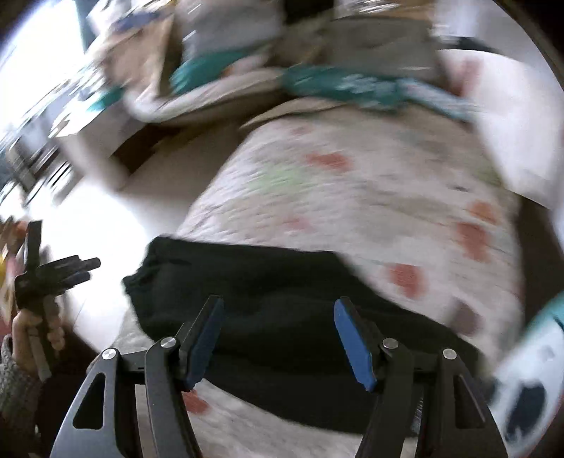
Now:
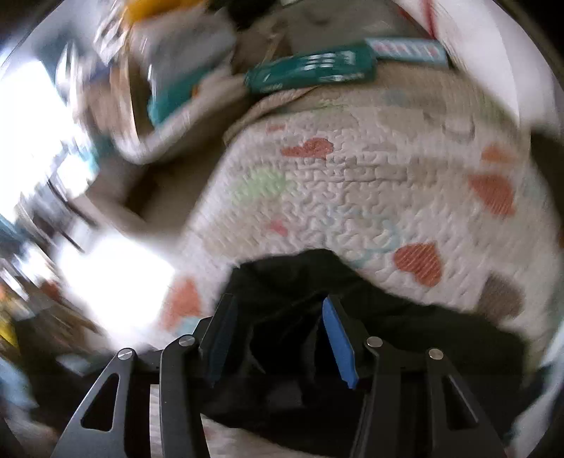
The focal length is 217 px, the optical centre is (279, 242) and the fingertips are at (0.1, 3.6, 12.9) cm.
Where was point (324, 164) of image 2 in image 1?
[342, 178]
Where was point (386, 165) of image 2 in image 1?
[394, 194]
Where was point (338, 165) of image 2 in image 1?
[354, 183]
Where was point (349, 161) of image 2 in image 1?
[364, 183]
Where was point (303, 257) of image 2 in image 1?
[311, 254]
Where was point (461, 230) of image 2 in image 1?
[444, 263]
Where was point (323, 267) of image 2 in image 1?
[328, 266]
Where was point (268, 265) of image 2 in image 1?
[279, 254]
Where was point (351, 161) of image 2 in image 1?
[366, 183]
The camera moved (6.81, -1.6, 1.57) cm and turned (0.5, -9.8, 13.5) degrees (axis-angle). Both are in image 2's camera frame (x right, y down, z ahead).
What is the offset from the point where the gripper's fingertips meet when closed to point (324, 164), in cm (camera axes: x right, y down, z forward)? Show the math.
In image 1: (342, 178)
Lens distortion: small
Corrected for the turn = (342, 178) rotated by (-0.5, 9.8, -13.5) degrees = (366, 158)
Disparity in x = 366 - 324 = 42 px
Pixels from centre = 366 - 279 = 87 px
Depth = (focal length × move right - pixels from centre × move ahead) / disparity = (217 × 6.81 - 87 × 1.57) / 42 = (1477.77 - 136.59) / 42 = 1341.18 / 42 = 31.9 cm
Right of the camera ≈ 7.1 cm
Down from the camera ≈ -12.2 cm
Offset = (right, down, depth) - fingertips = (7.1, -12.2, 31.9) - (0.1, 3.6, 12.9) = (7.0, -15.8, 19.0) cm
Would closing now pinch that exact spot? no
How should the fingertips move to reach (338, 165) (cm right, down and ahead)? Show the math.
In image 1: (354, 183)
Lens distortion: small
Corrected for the turn = (354, 183) rotated by (-0.5, 9.8, -13.5) degrees = (381, 159)
Disparity in x = 381 - 338 = 43 px
Pixels from centre = 381 - 279 = 102 px
Depth = (focal length × move right - pixels from centre × move ahead) / disparity = (217 × 6.81 - 102 × 1.57) / 43 = (1477.77 - 160.14) / 43 = 1317.63 / 43 = 30.6 cm
Right of the camera ≈ 9.1 cm
Down from the camera ≈ -11.8 cm
Offset = (right, down, depth) - fingertips = (9.1, -11.8, 30.6) - (0.1, 3.6, 12.9) = (9.0, -15.4, 17.7) cm
Would closing now pinch that exact spot? no
